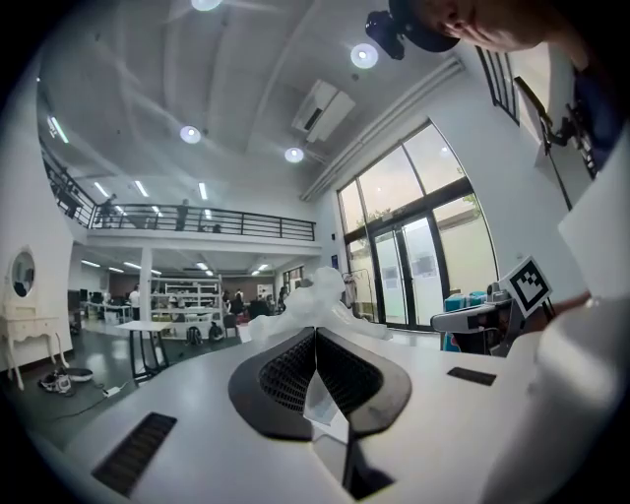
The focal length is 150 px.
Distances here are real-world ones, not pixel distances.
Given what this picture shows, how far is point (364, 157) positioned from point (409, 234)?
8.122ft

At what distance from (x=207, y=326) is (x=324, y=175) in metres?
5.557

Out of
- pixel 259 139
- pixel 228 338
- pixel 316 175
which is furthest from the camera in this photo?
pixel 316 175

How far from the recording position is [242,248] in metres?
4.010

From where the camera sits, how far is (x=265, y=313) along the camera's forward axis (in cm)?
283.1

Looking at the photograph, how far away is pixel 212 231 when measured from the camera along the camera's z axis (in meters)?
3.905

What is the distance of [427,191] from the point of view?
255.9cm

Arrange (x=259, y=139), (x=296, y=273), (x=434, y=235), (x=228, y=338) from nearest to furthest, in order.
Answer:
(x=434, y=235) < (x=228, y=338) < (x=259, y=139) < (x=296, y=273)

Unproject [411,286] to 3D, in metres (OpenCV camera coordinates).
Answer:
(2.086, 0.735, 2.816)

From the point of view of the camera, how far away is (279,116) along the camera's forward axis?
10.969ft

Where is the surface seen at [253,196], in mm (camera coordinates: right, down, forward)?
(-2139, -1974, 4771)

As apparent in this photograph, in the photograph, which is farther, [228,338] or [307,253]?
[307,253]

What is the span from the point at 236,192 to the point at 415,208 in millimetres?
5240

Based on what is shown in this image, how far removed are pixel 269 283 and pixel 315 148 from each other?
5930 millimetres

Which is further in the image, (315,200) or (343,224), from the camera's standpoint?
(315,200)

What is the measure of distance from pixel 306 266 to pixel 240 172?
4.440 m

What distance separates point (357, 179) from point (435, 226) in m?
2.681

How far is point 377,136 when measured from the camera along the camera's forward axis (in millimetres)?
2997

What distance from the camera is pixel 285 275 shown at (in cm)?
718.7

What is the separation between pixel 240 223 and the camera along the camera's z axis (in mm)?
4256

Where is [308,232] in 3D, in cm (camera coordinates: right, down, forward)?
(-23.4, -75.3, 550.4)

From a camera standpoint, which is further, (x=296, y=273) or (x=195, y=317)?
(x=296, y=273)

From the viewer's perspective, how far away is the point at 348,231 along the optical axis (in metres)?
4.483
